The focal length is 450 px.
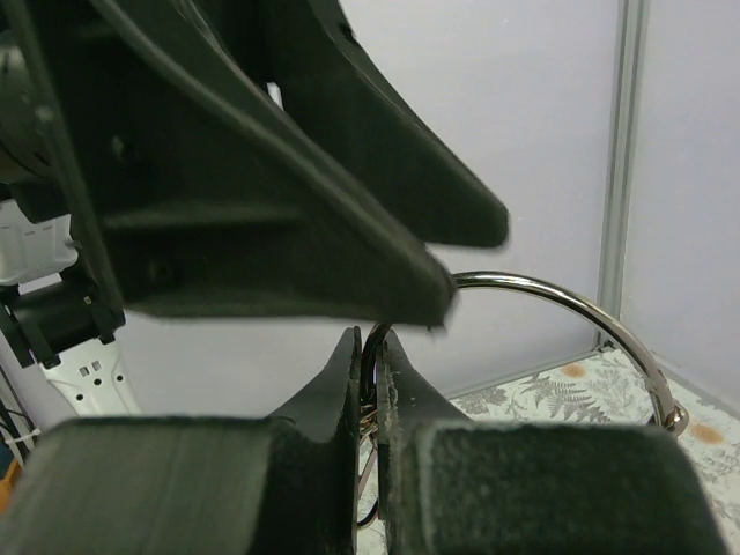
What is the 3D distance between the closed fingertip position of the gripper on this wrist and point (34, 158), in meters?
0.13

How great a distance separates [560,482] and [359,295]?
66 millimetres

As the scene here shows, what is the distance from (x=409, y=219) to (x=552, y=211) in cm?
73.6

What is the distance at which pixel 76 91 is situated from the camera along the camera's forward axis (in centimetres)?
9.3

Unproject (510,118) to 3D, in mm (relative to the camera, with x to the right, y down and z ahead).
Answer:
(217, -262, 718)

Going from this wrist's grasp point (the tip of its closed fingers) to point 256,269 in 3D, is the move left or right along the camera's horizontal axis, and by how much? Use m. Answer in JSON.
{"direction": "left", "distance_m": 0.027}

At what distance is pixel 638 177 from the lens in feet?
2.53

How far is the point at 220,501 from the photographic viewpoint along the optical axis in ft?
0.10

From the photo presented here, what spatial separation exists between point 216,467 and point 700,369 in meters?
0.91

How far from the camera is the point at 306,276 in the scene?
99 millimetres

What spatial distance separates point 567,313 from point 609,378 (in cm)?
15.2

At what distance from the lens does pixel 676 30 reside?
0.65 m

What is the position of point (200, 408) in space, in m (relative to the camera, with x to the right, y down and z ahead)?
(-0.285, 0.207, 0.739)

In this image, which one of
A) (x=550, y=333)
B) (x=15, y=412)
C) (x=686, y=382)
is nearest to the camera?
(x=15, y=412)

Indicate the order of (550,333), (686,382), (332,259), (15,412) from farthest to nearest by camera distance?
1. (550,333)
2. (686,382)
3. (15,412)
4. (332,259)

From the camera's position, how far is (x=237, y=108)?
87 millimetres

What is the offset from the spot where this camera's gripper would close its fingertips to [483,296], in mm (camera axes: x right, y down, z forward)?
(199, 6, 670)

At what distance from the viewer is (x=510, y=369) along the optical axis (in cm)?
89.2

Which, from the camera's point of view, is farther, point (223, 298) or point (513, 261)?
point (513, 261)

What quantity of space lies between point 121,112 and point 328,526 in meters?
0.10

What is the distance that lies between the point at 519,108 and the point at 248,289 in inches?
28.28

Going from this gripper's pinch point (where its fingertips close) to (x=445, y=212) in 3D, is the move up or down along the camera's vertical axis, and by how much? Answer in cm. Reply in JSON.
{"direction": "up", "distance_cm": 3.9}

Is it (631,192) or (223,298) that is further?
(631,192)

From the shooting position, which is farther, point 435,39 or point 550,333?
point 550,333

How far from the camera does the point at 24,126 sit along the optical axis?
13.9 centimetres

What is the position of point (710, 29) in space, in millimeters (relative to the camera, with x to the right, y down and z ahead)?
(454, -342, 605)

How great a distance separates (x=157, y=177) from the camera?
0.11 m
